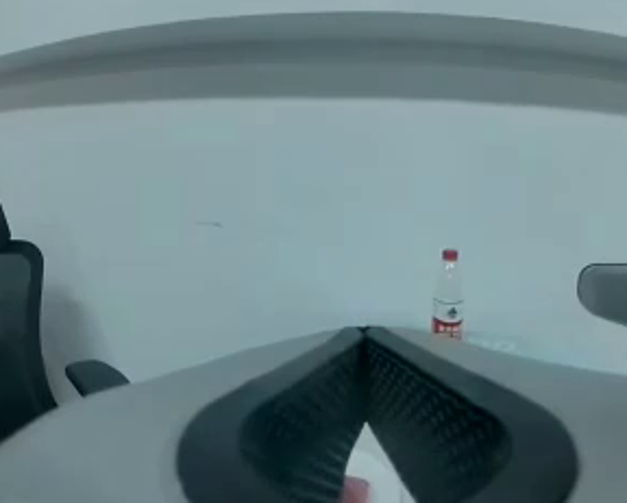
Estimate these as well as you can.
Would you say point (503, 9) or point (425, 112) is farther from the camera? Answer: point (425, 112)
Would you say point (94, 201) or point (81, 14) is farther from the camera? Answer: point (94, 201)
Depth estimate for point (604, 123), please. Use inches. A rough figure will do. Answer: 26
